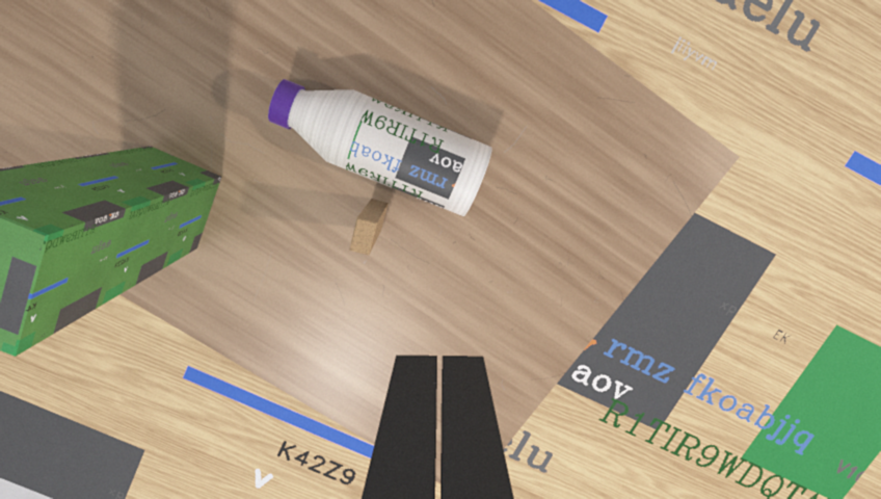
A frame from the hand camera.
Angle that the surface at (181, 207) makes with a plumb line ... 0 deg
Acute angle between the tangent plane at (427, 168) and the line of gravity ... 86 deg
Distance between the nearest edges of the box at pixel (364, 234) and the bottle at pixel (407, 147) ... 1.6 cm
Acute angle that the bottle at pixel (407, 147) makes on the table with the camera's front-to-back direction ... 69 deg
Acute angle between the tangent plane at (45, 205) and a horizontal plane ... 90 deg
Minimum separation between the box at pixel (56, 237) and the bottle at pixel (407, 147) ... 6.1 cm
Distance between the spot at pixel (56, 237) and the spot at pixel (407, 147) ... 19.5 cm
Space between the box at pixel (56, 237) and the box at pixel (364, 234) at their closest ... 11.0 cm
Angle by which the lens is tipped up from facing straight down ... 15 deg
